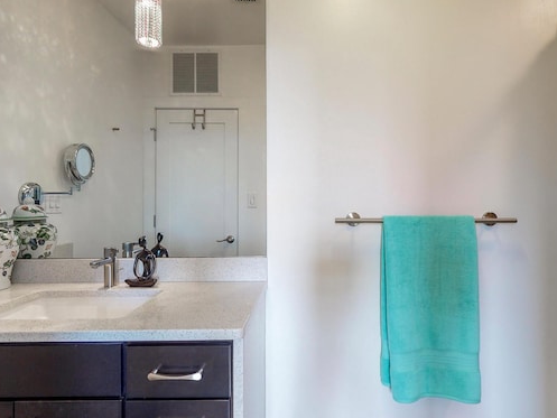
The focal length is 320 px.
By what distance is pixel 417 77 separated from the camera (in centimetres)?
126

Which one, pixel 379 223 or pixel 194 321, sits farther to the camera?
pixel 379 223

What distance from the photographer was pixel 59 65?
1476 mm

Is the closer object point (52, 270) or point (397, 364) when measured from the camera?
point (397, 364)

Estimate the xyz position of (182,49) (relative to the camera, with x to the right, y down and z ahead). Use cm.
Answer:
(-42, -70, 141)

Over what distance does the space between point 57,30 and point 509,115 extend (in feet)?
6.48

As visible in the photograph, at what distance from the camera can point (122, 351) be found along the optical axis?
0.88 metres

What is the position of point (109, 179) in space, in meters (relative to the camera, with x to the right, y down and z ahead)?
(-0.73, -0.13, 1.46)

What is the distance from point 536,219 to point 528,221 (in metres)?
0.03

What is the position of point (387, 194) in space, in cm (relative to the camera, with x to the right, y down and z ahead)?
(46, -6, 130)

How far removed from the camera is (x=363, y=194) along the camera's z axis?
1.31 m

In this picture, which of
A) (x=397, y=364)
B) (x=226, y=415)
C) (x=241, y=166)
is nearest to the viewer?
(x=226, y=415)

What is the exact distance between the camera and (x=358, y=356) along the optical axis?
134 centimetres

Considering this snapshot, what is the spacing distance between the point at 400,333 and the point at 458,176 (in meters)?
0.67

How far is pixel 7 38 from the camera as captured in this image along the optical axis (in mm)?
1447

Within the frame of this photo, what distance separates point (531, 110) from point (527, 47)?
0.26 m

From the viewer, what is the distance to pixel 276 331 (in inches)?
54.1

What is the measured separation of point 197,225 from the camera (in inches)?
56.1

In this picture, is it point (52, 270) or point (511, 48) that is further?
point (52, 270)

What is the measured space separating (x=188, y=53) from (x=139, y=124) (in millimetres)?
381

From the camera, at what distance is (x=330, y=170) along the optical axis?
4.33ft

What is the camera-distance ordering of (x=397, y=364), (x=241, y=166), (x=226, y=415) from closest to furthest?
(x=226, y=415), (x=397, y=364), (x=241, y=166)

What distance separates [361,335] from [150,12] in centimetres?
161
